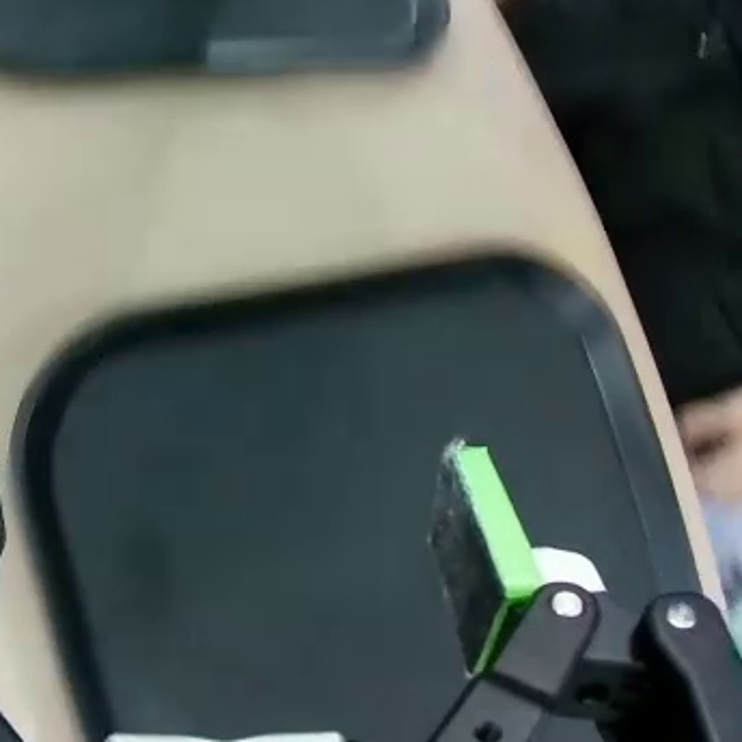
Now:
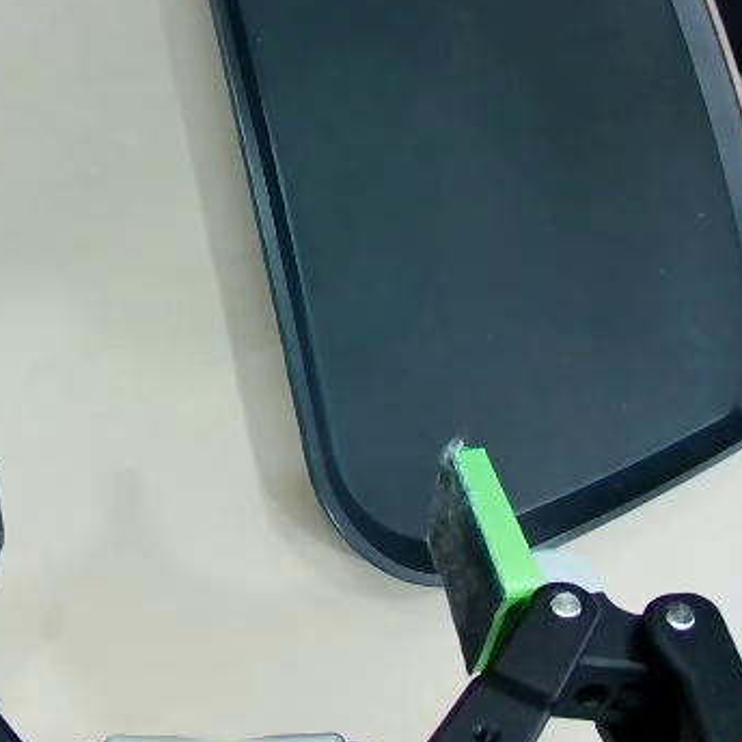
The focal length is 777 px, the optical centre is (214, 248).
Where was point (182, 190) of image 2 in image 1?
out of view
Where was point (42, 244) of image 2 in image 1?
out of view
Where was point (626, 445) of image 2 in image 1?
out of view
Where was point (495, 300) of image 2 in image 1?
out of view
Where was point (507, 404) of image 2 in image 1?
out of view
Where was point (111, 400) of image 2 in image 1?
out of view
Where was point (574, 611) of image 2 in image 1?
on the gripper
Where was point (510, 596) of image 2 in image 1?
on the gripper
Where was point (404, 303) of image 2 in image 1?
out of view
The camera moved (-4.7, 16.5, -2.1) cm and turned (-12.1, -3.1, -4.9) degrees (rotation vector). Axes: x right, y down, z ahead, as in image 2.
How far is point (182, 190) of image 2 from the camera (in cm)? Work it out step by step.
Same point in image 1: out of view, so can't triangulate
Depth by eye ≈ 25.3 cm
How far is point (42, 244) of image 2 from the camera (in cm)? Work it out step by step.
Same point in image 1: out of view, so can't triangulate
Depth by eye ≈ 23.8 cm
